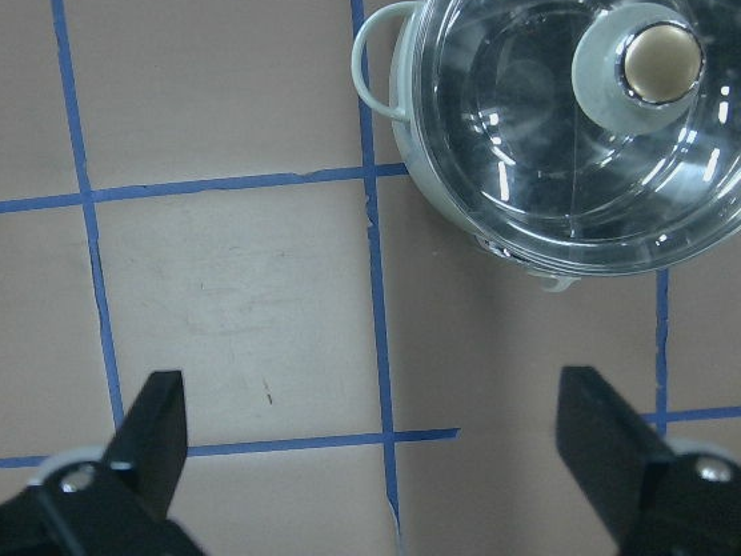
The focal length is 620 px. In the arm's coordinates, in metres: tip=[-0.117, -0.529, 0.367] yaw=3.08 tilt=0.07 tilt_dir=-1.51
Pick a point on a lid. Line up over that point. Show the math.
Lid: at (576, 62)
Spot straight below the gripper: (353, 218)
Gap right in the image ~ 0.121 m
Gap up in the image ~ 0.104 m
Image right, in the arm's axes = (cos(yaw), sin(yaw)) = (cos(3.08), sin(3.08)) = (-0.998, 0.062)
Image up, in the arm's axes = (-sin(yaw), cos(yaw)) = (-0.062, -0.998)
Move = gap right * image right + gap up * image up = 0.121 * (-0.998, 0.062) + 0.104 * (-0.062, -0.998) = (-0.127, -0.096) m
New position = tip + move = (-0.117, -0.529) + (-0.127, -0.096) = (-0.244, -0.625) m
Distance to move = sqrt((-0.127)**2 + (-0.096)**2) = 0.159 m
Already lined up (within 0.02 m)? 0.159 >= 0.02, so no
